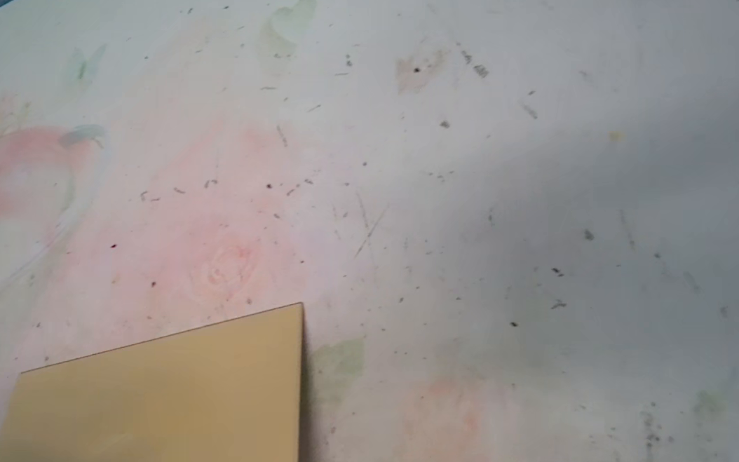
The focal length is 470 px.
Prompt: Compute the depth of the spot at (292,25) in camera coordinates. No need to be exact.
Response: I'd say 328 millimeters.

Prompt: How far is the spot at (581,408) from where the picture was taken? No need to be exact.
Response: Close to 192 millimeters.

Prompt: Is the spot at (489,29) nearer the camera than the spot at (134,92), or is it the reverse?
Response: The spot at (489,29), I think.

